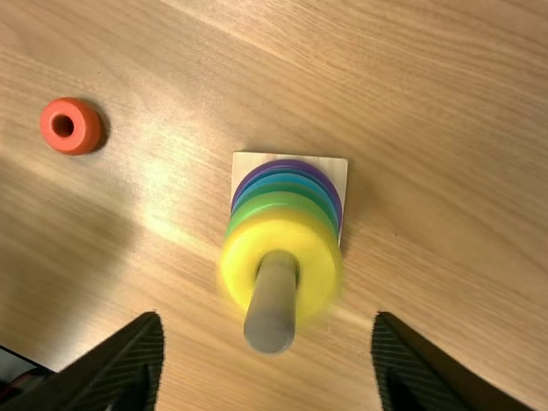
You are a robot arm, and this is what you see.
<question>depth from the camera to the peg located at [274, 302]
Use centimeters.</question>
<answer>Approximately 10.0cm</answer>
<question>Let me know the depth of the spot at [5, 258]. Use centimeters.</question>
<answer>Approximately 29.6cm</answer>
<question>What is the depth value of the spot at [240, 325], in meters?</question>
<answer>Approximately 0.294m</answer>
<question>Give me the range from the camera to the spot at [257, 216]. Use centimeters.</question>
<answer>Approximately 14.0cm</answer>
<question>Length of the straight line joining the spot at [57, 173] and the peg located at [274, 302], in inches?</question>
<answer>Approximately 10.2in</answer>
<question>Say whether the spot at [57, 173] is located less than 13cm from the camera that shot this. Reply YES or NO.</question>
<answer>NO</answer>
